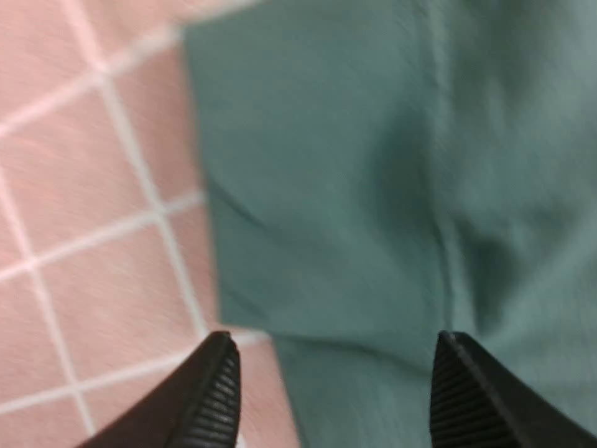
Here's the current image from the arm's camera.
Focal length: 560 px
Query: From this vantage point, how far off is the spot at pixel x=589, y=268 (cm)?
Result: 12.1
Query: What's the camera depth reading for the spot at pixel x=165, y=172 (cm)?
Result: 15.4
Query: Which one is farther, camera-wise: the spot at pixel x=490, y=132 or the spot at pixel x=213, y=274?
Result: spot at pixel x=213, y=274
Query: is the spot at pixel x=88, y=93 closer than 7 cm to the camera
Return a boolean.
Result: False
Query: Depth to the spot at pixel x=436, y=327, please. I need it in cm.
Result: 13.4
